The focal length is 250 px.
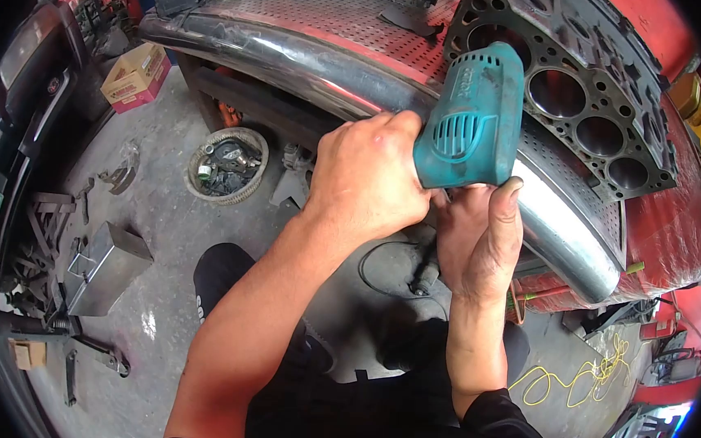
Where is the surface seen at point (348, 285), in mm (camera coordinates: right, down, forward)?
(-5, 210, 778)

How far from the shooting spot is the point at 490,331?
21.6cm

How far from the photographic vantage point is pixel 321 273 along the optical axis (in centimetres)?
18.0

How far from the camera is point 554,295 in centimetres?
62.3

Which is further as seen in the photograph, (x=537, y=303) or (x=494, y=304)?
(x=537, y=303)

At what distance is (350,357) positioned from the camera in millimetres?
701

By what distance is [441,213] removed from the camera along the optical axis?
0.769 ft

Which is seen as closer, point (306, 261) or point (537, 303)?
point (306, 261)

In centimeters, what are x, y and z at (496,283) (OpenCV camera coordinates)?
(11.5, 5.1, 17.0)

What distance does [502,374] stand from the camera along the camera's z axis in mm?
253

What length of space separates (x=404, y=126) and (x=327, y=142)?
0.207 ft

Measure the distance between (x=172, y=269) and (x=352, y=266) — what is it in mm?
645

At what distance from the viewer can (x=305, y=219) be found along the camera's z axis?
189 mm

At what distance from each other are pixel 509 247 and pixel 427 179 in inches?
3.18

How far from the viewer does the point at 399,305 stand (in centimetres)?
79.2

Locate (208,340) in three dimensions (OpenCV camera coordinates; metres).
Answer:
(-0.122, 0.104, 0.172)

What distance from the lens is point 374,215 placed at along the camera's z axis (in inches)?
6.96

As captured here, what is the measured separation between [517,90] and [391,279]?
0.730m

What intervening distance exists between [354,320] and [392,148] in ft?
2.237

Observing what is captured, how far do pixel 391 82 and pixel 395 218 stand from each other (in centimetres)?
17.7
